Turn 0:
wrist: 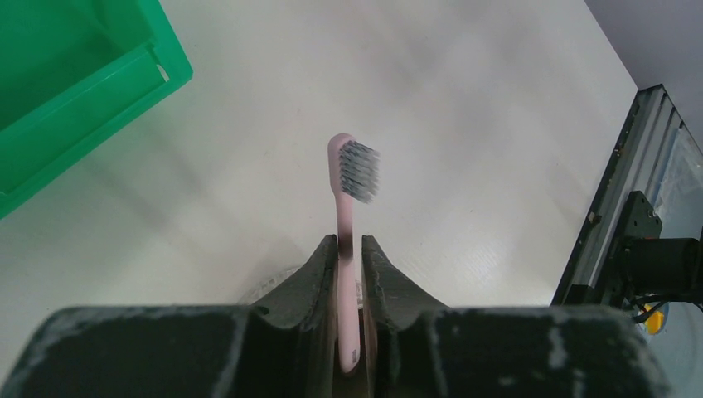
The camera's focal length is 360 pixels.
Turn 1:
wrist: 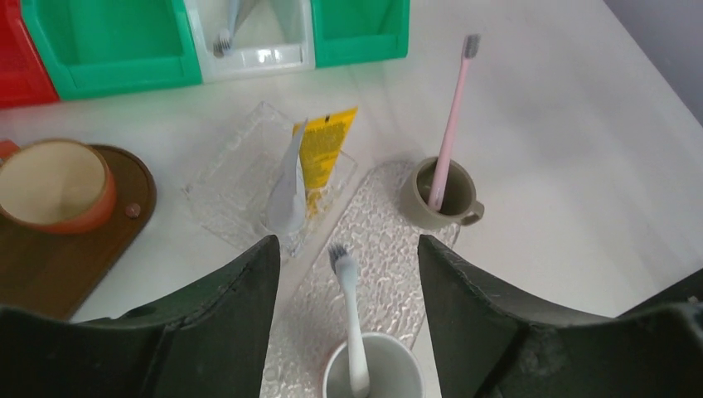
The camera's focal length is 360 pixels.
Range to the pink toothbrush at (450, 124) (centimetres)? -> 33.5 centimeters.
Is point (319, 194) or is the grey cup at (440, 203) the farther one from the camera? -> The grey cup at (440, 203) is farther.
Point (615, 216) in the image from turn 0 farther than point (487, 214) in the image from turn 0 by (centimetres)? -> Something like 9.8 centimeters.
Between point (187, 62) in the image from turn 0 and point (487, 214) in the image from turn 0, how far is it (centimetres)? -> It's about 27.6 centimeters.
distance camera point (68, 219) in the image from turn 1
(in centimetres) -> 23.0 centimeters, roughly.
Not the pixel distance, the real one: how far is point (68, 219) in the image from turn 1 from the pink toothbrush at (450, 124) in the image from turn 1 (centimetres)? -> About 30.7 centimeters apart.
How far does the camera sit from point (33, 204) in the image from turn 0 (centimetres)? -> The camera is 18.3 centimeters from point (33, 204) in the image from turn 0.
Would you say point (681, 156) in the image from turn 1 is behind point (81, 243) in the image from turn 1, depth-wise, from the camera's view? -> yep
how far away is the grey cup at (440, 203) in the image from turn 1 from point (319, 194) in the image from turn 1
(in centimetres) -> Straight line: 13.8 centimeters.
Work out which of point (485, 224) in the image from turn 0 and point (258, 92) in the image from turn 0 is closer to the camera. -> Point (258, 92) in the image from turn 0, by the look of it.
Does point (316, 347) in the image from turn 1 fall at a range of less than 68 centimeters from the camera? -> yep
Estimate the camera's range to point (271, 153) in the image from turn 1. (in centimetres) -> 37.2 centimeters, roughly.
